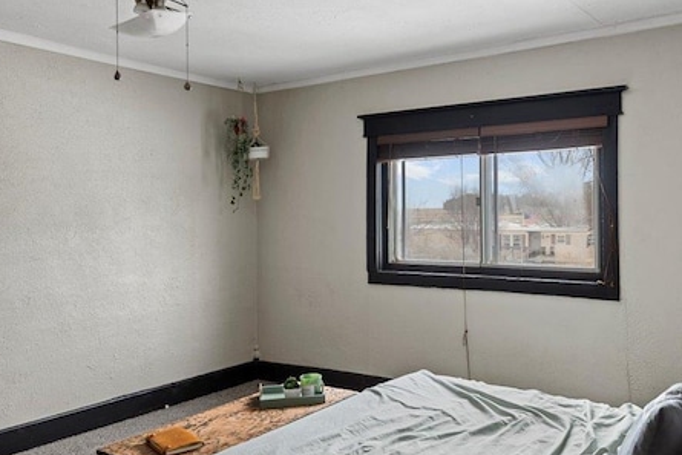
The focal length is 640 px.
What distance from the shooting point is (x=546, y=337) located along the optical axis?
390 cm

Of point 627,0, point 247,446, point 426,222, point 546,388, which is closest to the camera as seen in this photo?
point 247,446

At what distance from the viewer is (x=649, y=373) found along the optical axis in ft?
11.5

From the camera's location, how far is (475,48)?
13.4ft

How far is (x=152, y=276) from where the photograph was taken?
4.61 metres

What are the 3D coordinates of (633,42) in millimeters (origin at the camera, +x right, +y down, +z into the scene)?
(1672, -1061, 3536)

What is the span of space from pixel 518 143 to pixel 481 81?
0.49m

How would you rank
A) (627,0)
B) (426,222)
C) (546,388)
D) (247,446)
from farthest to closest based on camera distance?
(426,222) > (546,388) > (627,0) > (247,446)

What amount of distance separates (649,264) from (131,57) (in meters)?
3.51

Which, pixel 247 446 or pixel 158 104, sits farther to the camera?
pixel 158 104

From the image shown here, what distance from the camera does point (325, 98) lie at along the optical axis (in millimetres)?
4937

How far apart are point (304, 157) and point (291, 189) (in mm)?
278

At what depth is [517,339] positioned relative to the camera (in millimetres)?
4023

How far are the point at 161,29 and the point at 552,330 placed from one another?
2802mm

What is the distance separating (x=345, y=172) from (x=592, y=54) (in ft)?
6.39

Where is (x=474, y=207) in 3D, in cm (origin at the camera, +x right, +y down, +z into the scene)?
(91, -14, 429)

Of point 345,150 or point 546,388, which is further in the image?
point 345,150

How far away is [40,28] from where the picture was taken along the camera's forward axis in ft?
12.4

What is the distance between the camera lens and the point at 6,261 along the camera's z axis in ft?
12.7

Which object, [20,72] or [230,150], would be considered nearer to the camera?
[20,72]

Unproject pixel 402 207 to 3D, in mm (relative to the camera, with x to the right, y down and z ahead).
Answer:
(456, -148, 4727)

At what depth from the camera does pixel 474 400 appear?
2685 mm

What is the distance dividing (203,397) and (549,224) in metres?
2.83
